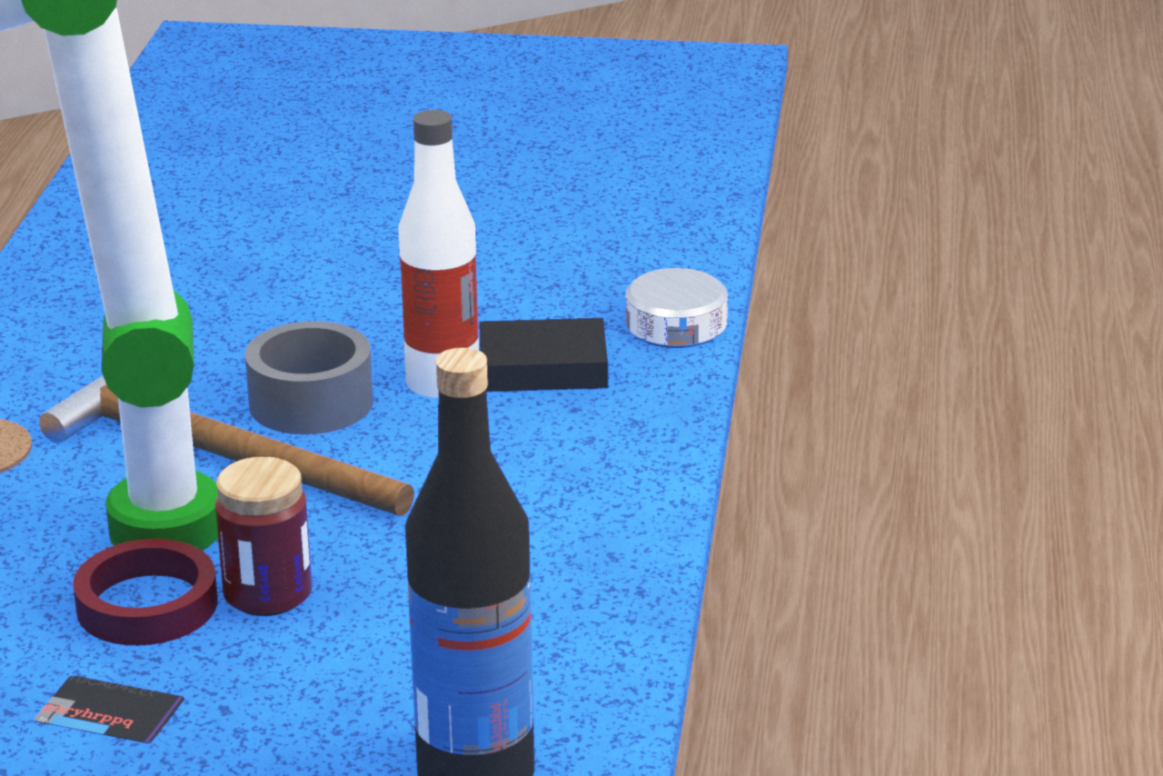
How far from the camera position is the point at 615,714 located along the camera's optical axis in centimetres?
178.8

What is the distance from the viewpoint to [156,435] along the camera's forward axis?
1.919m

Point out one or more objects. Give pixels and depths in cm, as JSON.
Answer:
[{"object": "card", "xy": [110, 709], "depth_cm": 179.7}, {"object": "can", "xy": [676, 307], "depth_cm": 221.6}]

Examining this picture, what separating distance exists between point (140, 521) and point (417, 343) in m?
0.306

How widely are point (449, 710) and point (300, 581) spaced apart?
0.252m

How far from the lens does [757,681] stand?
307.2 cm

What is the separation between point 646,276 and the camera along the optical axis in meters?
2.265

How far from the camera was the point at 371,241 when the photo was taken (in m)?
2.407

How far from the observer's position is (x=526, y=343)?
218.5 cm

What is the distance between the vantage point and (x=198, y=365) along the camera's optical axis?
7.250 ft

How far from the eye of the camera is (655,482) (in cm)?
204.3

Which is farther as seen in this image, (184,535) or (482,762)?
(184,535)

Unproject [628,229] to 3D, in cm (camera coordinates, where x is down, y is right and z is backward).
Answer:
(-14.3, 4.2, -242.3)

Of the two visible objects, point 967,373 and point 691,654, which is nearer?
point 691,654

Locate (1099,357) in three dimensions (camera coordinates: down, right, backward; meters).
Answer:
(-0.042, 0.717, -3.727)

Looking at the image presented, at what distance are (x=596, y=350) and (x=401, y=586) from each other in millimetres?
335

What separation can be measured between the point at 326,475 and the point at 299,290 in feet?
1.134

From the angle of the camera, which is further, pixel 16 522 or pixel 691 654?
pixel 16 522
